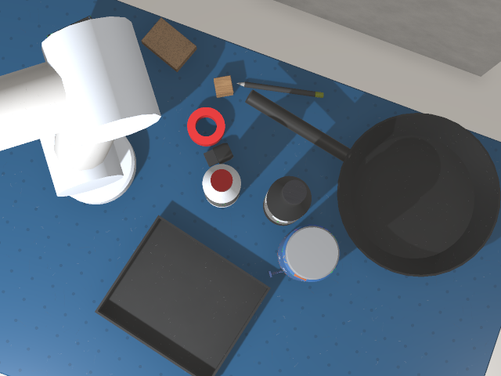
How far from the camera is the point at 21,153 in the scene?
1341 millimetres

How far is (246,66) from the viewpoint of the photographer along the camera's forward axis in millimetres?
1363

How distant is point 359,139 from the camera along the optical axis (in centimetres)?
131.1

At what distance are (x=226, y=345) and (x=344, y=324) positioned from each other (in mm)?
177

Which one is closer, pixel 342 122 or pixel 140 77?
pixel 140 77

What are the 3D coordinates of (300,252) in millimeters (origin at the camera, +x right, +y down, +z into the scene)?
(67, 86, 1195)

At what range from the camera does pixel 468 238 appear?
1.330 m

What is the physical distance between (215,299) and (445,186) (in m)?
0.384

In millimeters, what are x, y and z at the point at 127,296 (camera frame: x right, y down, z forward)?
(-181, 160, 1322)

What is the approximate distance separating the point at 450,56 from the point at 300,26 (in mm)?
371

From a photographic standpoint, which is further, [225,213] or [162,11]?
[162,11]

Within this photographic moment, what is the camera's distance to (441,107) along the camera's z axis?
2208mm

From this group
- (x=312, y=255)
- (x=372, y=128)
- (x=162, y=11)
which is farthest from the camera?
(x=162, y=11)

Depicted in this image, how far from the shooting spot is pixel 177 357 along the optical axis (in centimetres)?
131.6

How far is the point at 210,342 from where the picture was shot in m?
1.319

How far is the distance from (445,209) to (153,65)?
49.2cm

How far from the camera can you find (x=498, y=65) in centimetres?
222.3
